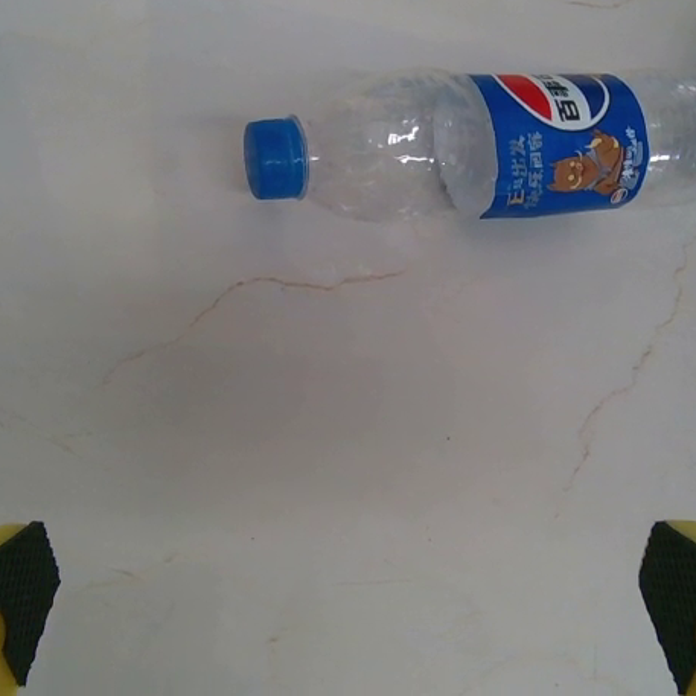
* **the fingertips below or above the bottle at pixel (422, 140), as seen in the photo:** below
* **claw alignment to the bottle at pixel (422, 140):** right: 32 mm, up: 37 mm
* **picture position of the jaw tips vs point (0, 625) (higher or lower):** higher
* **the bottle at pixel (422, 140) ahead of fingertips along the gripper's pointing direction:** 176 mm
